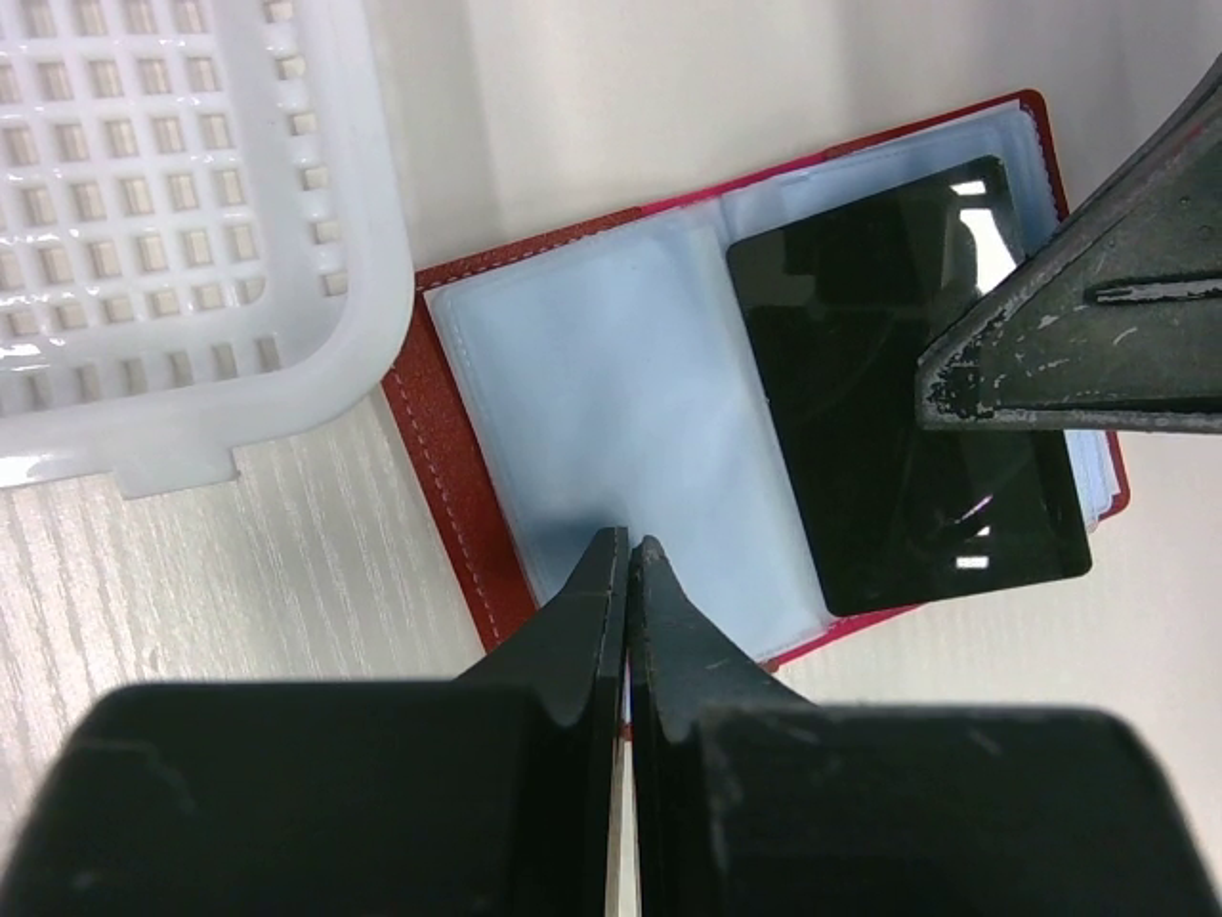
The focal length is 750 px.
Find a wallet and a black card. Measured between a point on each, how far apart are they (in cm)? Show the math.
Wallet: pixel (436, 480), depth: about 14.6 cm
Black card: pixel (879, 383), depth: about 16.5 cm
Offset in the image plane: about 9.6 cm
Depth offset = 16.5 - 14.6 = 1.9 cm
Straight-line distance = sqrt(offset in the image plane^2 + depth offset^2) = sqrt(9.6^2 + 1.9^2) = 9.8 cm
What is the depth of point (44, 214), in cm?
12.3
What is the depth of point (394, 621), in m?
0.15
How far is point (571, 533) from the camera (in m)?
0.15
